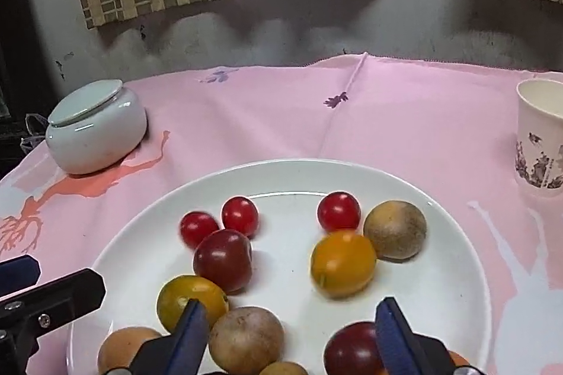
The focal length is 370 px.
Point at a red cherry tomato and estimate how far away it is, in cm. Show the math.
Pixel: (339, 210)
Edge pixels: (317, 214), (360, 209)
Apparent size = √((360 − 317)² + (214 − 209)²) = 43 px
Real size ≈ 3.0 cm
Depth = focal length × real size / apparent size = 370 × 3.0 / 43 = 25.8 cm
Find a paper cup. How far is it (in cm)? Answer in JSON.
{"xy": [550, 138], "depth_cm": 22.2}
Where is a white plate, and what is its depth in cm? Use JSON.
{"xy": [441, 291], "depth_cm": 20.7}
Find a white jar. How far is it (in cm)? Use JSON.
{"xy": [98, 122], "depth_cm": 36.9}
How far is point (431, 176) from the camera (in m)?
0.295
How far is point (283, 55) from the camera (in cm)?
95.7
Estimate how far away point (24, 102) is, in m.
1.072
